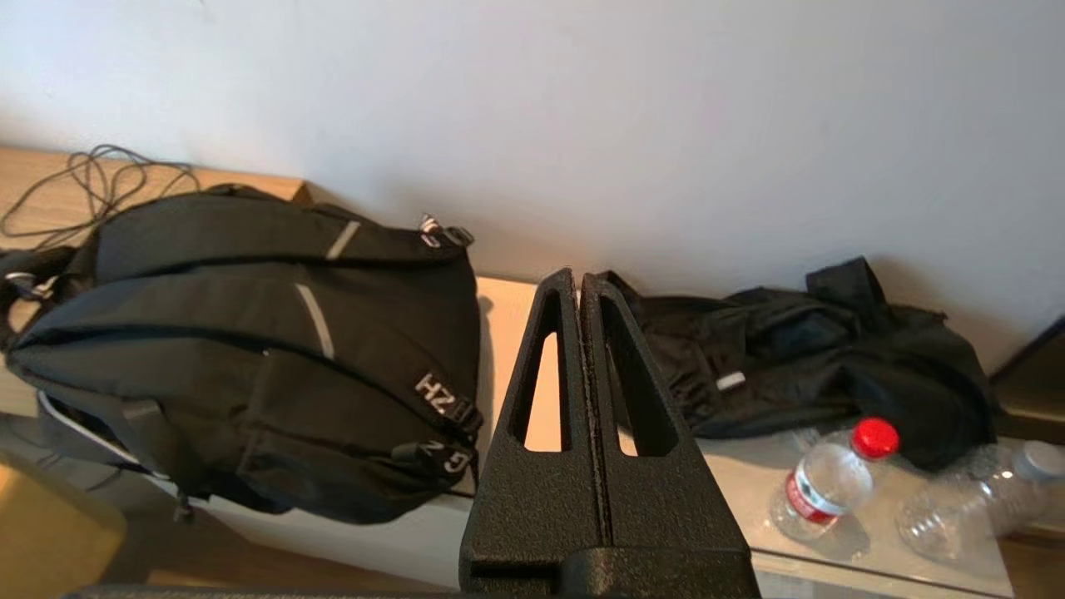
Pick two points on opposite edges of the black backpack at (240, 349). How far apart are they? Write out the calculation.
Physical size ≈ 32.7 cm
Edge pixels: (221, 496), (261, 191)
Apparent size = √((261 − 221)² + (496 − 191)²) = 308 px
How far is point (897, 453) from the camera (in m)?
0.640
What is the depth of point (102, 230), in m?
0.589
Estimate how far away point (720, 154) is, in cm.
60.1
